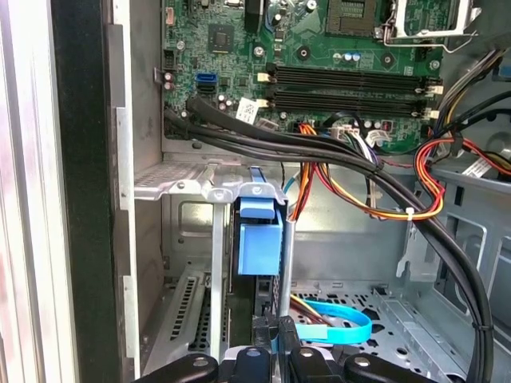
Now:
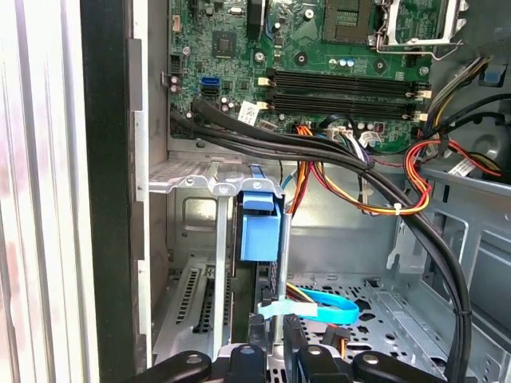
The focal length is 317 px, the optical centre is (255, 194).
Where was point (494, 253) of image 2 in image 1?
out of view
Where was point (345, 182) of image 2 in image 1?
[351, 184]
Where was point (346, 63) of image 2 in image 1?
[351, 57]
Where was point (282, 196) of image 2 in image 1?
[284, 202]
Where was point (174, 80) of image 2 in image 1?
[168, 76]
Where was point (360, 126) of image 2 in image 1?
[367, 124]
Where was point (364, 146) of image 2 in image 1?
[371, 146]
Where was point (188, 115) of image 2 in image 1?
[183, 114]
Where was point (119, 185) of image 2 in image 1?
[99, 192]
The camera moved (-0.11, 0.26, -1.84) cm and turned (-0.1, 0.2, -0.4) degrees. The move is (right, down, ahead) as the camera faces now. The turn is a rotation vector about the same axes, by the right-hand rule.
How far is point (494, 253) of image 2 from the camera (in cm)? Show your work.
Match in image 1: out of view, so can't triangulate
Depth ≈ 27.1 cm
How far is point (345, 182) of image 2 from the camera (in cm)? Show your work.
Match in image 1: (351, 184)
Lens distortion: small
Corrected for the turn = (351, 184) rotated by (0.1, -0.2, 0.4) degrees = (350, 184)
Shift in x = 350 − 345 = 5 px, too small to triangulate
Depth ≈ 33.7 cm
